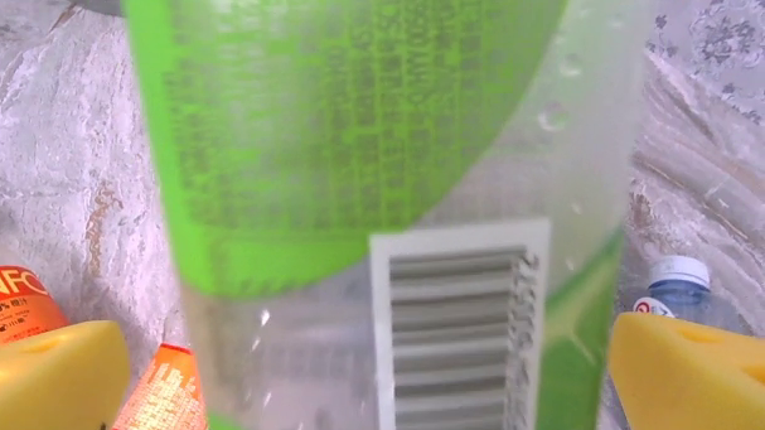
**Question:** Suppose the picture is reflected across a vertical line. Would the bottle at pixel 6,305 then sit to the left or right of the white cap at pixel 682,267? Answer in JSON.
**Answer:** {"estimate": "right"}

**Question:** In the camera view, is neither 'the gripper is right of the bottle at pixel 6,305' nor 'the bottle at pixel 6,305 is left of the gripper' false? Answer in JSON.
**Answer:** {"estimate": "yes"}

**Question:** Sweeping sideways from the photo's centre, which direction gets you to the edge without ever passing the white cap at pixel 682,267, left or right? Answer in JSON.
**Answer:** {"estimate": "left"}

